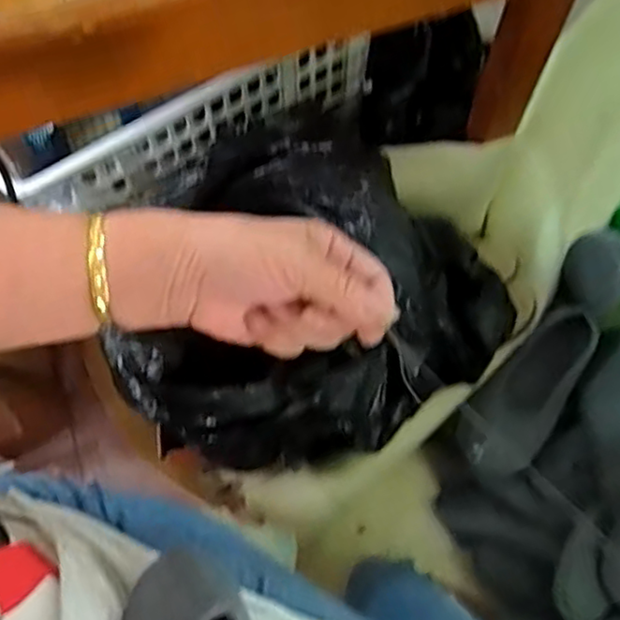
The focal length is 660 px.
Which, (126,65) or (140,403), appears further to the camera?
(140,403)

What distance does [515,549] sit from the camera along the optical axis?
78.7 centimetres

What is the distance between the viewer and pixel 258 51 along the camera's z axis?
50.9 cm

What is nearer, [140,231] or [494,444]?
[140,231]

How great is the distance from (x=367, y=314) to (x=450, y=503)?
0.577m

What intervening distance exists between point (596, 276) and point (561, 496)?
0.847 ft

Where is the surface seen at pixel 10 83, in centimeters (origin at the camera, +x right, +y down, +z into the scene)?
(-19.8, -14.9, 43.9)

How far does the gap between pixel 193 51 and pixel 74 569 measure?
1.152 feet

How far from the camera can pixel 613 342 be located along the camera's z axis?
83.5cm

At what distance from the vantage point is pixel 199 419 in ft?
1.870

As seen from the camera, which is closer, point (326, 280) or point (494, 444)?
point (326, 280)

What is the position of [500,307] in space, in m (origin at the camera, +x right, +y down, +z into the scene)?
(0.224, -0.003, 0.780)

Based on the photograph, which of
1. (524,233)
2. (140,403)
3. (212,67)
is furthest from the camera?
(524,233)

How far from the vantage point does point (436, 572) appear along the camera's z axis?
32.41 inches

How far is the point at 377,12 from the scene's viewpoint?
0.509m

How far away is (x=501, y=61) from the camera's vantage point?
0.666m

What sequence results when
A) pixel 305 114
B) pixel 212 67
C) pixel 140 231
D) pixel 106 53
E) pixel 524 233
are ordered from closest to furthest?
pixel 140 231, pixel 106 53, pixel 212 67, pixel 305 114, pixel 524 233

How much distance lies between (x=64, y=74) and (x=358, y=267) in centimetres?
25.0

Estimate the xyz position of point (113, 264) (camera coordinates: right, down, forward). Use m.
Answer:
(-0.101, -0.023, 0.342)

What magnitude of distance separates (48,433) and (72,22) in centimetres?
61.5

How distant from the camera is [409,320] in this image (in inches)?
26.16

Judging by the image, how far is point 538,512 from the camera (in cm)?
78.2

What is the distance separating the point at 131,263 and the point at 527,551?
635 millimetres
